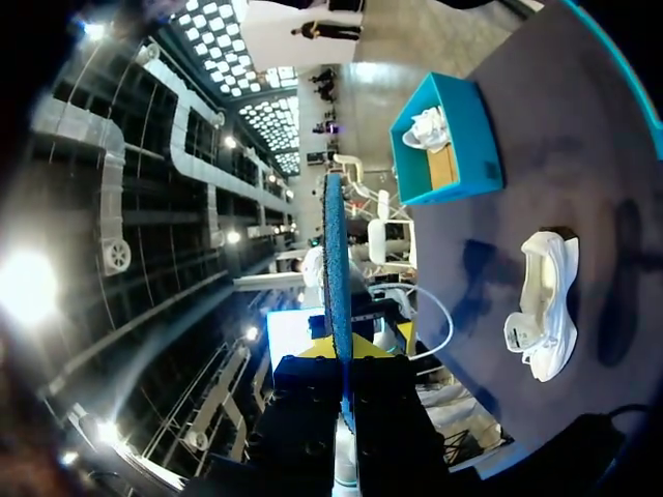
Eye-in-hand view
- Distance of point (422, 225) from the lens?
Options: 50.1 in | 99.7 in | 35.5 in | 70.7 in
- 35.5 in
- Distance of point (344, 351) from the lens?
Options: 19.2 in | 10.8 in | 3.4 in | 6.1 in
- 3.4 in
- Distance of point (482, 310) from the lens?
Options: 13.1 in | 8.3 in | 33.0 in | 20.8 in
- 20.8 in
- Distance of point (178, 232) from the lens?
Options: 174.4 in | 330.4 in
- 174.4 in
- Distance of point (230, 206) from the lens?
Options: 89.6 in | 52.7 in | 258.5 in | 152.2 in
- 258.5 in
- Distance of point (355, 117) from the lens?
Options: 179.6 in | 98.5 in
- 179.6 in
